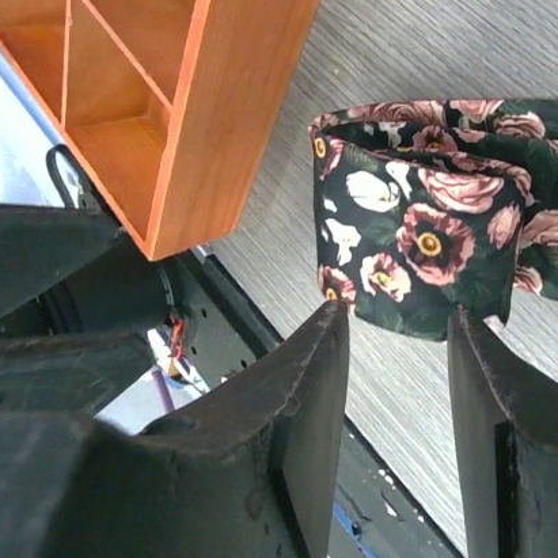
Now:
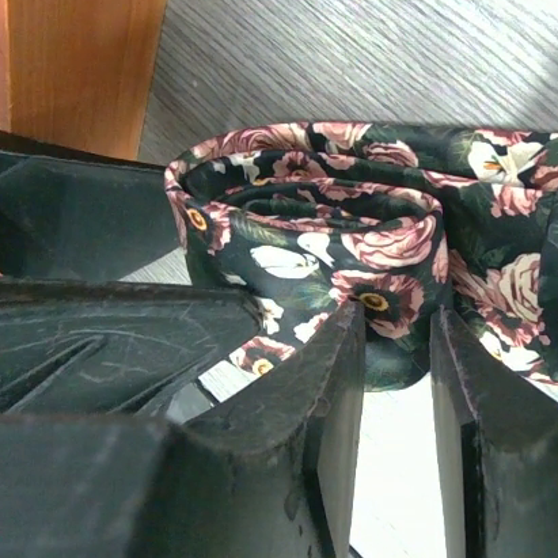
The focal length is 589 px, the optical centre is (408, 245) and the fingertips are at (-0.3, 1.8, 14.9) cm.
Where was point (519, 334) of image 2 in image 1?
out of view
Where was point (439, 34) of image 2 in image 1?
out of view
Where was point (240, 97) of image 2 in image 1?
[379, 81]
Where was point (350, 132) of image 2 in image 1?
[484, 107]
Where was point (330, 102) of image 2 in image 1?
[465, 82]
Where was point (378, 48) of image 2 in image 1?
[516, 32]
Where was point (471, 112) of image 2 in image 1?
out of view
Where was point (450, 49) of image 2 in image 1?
out of view
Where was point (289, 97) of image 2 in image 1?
[426, 79]
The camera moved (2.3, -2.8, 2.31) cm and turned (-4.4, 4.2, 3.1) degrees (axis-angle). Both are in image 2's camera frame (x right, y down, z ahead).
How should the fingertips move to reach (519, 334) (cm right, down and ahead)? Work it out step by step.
In image 1: out of view, so can't triangulate
Estimated depth ≈ 14.0 cm
Right of the camera = (x - centre x) * depth / focal length = (519 - 408) * 14.0 / 589 = 2.6 cm
Down from the camera = (y - centre y) * depth / focal length = (334 - 245) * 14.0 / 589 = 2.1 cm
From the fingertips = (right, down, depth) - fingertips = (2.6, 2.1, 14.0) - (-0.3, 1.8, 14.9) = (2.9, 0.3, -0.9) cm
Is that point where the fingertips would close? maybe
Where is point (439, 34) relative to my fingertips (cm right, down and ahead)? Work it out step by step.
In image 1: out of view, so can't triangulate
Estimated depth ≈ 13.6 cm
Right of the camera = (x - centre x) * depth / focal length = (439 - 408) * 13.6 / 589 = 0.7 cm
Down from the camera = (y - centre y) * depth / focal length = (34 - 245) * 13.6 / 589 = -4.9 cm
From the fingertips = (right, down, depth) - fingertips = (0.7, -4.9, 13.6) - (-0.3, 1.8, 14.9) = (1.0, -6.7, -1.3) cm
Is that point where the fingertips would close? no
